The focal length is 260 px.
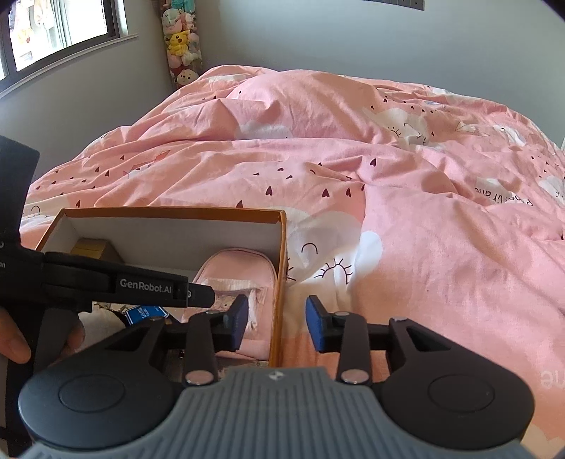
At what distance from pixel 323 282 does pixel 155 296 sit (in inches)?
8.82

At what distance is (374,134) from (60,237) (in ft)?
1.863

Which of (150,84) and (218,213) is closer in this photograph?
(218,213)

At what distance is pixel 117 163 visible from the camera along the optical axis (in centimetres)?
50.6

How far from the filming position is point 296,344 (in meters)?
0.258

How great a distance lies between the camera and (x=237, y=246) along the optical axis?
282 millimetres

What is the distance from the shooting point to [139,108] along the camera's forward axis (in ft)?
4.968

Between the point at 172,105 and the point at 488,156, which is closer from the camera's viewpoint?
the point at 488,156

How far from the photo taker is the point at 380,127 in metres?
0.480

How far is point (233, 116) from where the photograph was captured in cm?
55.4

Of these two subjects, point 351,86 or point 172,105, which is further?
point 172,105

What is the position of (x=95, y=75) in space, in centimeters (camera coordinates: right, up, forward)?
(-108.3, 96.5, 106.4)

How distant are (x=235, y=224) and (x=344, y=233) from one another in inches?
5.81

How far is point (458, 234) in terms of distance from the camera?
0.738ft

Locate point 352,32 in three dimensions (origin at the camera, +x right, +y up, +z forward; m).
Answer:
(0.490, 1.339, 1.294)

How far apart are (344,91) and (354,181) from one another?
292 mm

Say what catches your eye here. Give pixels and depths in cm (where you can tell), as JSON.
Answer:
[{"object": "box", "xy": [277, 282]}, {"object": "pouch", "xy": [240, 268], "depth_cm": 26.1}]

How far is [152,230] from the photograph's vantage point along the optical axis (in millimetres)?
275
